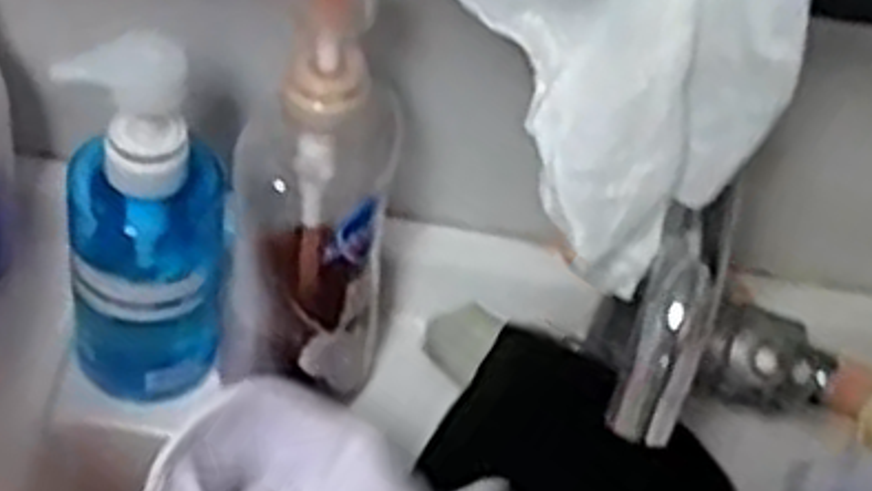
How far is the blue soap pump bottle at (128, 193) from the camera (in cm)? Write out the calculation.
Opposite edges: (130, 30), (163, 403)
Real span ≈ 16.6 cm
Span in the image = sqrt((163 - 130)^2 + (403 - 30)^2) = 374 px
Focal length ≈ 1400 px
Depth = focal length * real span / span in the image = 1400 * 16.6 / 374 = 62.1 cm
